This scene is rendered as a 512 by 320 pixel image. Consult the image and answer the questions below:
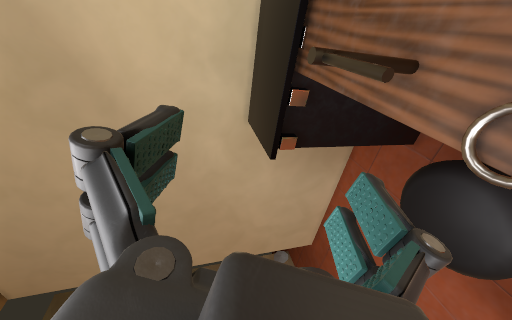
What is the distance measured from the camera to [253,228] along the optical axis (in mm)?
2061

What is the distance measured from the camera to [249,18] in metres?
1.080

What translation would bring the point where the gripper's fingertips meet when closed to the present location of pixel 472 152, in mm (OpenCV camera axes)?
(317, -21, 170)

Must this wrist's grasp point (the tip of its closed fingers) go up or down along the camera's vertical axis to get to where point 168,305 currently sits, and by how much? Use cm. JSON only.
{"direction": "down", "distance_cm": 1.7}

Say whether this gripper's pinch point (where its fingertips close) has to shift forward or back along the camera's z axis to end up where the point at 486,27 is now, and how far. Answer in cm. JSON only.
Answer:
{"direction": "forward", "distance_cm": 15.9}

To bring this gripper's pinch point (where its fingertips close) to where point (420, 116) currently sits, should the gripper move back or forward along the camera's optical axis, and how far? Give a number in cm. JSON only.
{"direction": "forward", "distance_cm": 25.0}

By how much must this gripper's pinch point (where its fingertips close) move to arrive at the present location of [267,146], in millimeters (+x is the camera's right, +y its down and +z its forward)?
(54, -78, 912)

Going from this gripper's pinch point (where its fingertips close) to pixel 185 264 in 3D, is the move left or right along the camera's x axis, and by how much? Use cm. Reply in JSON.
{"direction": "left", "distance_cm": 2.1}

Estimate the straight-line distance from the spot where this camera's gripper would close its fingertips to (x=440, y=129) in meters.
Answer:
0.388

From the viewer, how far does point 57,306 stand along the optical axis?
2.283 meters

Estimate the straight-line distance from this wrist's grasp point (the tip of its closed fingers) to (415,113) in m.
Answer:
0.408

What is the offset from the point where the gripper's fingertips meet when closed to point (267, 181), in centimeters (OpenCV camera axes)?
(9.4, 17.4, 162.2)

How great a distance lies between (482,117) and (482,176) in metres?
0.084

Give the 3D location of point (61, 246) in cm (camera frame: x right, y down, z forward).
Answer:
(-147.7, 65.7, 156.4)

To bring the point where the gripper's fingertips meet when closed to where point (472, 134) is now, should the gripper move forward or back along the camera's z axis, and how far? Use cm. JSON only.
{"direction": "forward", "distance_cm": 16.8}

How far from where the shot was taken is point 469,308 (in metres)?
1.073

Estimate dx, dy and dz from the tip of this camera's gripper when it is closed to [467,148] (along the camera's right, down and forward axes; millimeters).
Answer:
(313, -27, 173)

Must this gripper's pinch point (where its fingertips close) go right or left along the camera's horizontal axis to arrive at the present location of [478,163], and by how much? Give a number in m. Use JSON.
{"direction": "right", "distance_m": 0.320}
